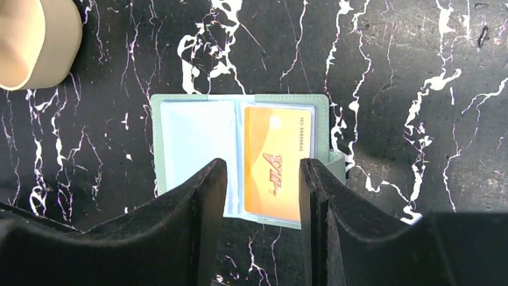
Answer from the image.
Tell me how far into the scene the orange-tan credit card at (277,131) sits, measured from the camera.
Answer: about 10.2 inches
